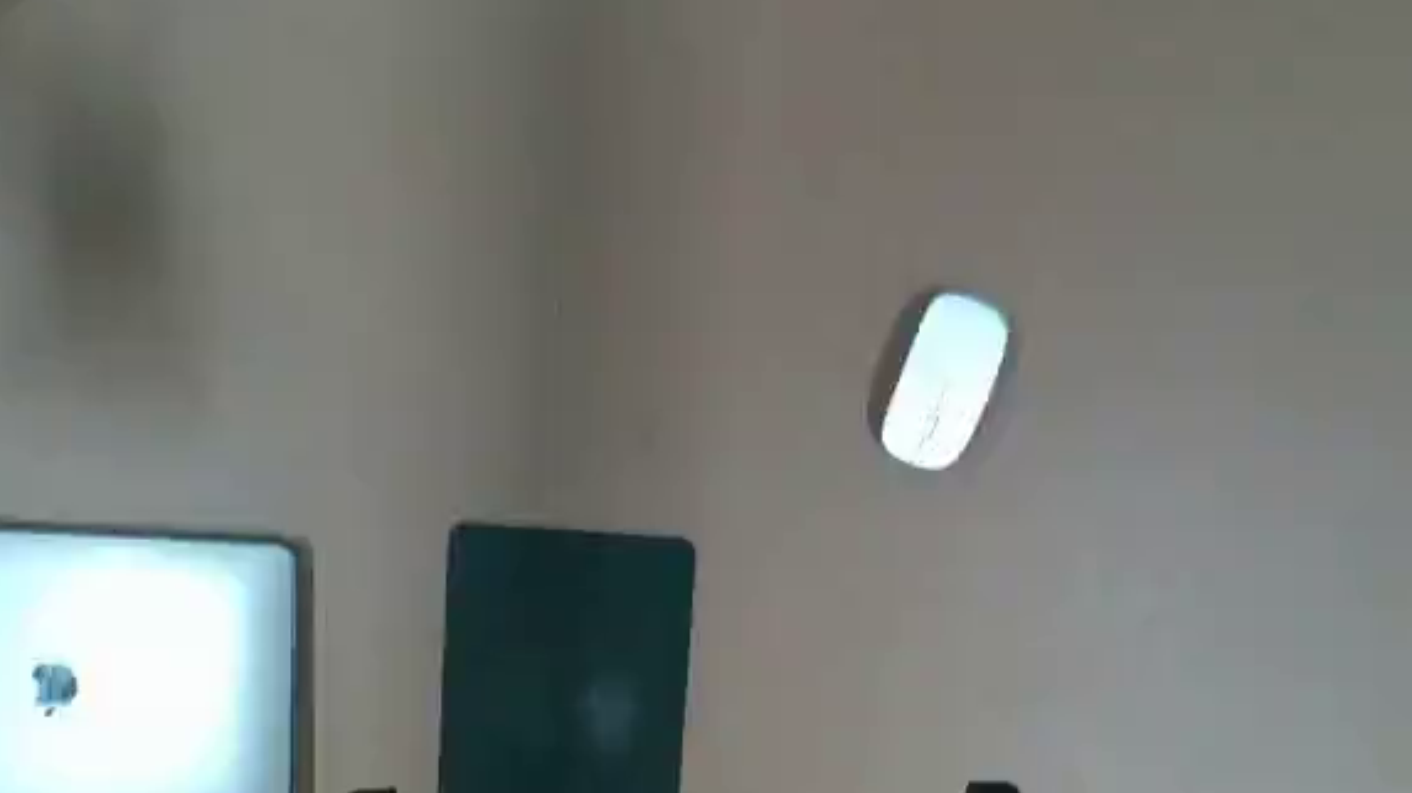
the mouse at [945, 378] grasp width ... 0.061 metres
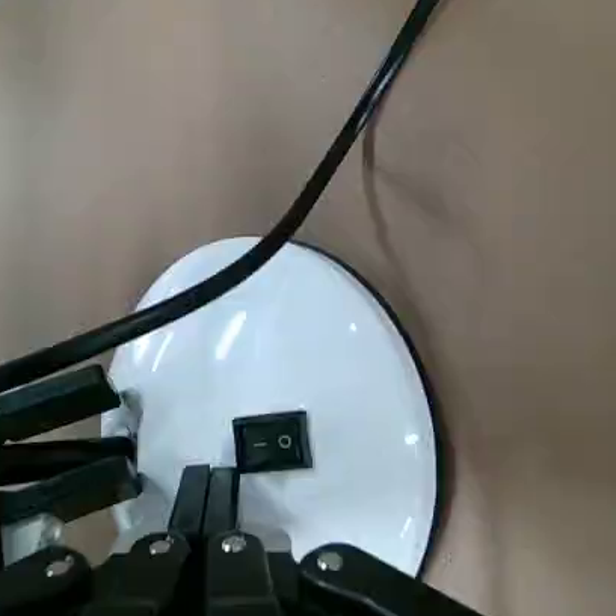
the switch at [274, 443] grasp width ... 0.017 metres
